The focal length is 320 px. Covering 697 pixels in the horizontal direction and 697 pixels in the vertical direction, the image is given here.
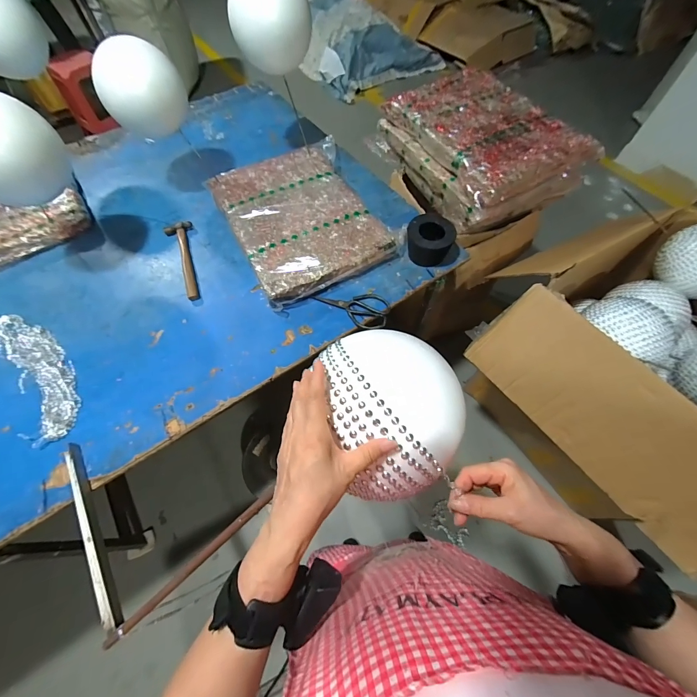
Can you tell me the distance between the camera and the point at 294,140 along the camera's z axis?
1197 millimetres

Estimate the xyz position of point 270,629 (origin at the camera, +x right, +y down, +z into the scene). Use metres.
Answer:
(-0.063, 0.226, 0.257)

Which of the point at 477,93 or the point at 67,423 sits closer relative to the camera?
the point at 67,423

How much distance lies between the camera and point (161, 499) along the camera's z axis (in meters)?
1.212

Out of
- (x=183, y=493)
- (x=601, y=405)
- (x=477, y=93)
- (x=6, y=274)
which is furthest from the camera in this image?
(x=183, y=493)

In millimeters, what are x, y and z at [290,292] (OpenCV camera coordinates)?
(-136, -132, 752)

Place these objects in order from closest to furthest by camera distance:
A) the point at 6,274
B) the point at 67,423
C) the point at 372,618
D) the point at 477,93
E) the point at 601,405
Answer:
the point at 372,618 → the point at 67,423 → the point at 601,405 → the point at 6,274 → the point at 477,93

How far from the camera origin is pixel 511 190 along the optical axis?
0.830 meters

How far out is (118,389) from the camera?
0.700m

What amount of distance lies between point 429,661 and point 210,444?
126.0 cm

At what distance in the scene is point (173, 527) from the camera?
1.212 metres

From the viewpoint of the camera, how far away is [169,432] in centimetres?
64.2

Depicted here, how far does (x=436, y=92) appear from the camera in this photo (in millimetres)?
1039

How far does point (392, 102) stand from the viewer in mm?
1021

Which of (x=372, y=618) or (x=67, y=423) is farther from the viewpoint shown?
(x=67, y=423)

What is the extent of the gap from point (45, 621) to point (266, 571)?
1784mm

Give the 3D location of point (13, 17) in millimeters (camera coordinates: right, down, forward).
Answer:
(-848, -837, 809)

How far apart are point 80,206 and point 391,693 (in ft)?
4.279

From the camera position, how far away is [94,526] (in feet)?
1.796

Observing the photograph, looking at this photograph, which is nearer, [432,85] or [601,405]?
[601,405]

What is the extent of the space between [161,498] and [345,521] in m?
0.702

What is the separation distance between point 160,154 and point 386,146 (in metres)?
0.809

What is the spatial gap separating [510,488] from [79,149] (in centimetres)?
168.1
